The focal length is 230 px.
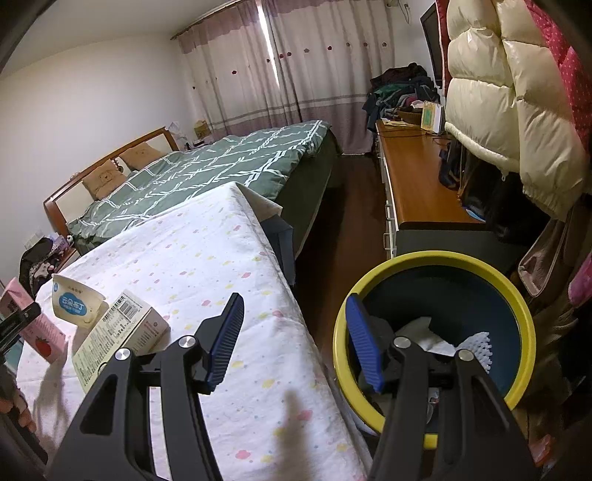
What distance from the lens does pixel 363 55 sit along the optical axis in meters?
1.952

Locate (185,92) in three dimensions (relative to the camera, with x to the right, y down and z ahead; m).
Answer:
(-1.722, -2.366, 2.732)

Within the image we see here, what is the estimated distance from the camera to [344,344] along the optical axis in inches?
7.75

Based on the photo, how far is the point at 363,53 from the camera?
1.935 metres

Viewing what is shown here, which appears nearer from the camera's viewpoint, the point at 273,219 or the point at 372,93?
the point at 273,219

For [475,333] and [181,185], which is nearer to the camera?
[475,333]

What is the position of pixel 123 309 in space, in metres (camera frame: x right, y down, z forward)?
(-0.175, 0.069, 0.177)

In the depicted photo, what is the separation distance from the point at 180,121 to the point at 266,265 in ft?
11.740

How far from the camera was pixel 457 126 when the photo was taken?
326mm

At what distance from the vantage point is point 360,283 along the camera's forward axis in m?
0.255

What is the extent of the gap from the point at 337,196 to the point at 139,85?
9.841 feet

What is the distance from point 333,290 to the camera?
3.984ft

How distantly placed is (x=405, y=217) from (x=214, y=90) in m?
3.346

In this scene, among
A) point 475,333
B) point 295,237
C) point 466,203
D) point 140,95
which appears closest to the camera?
point 475,333

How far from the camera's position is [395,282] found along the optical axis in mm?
270

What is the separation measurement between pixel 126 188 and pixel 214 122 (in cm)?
185.4

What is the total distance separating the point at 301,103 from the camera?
254.8 centimetres

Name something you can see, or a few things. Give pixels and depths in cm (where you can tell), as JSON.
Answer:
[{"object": "pale box", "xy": [118, 333], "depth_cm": 15.3}, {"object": "yellow-rimmed bin", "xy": [525, 318]}, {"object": "white cup", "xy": [76, 302]}]
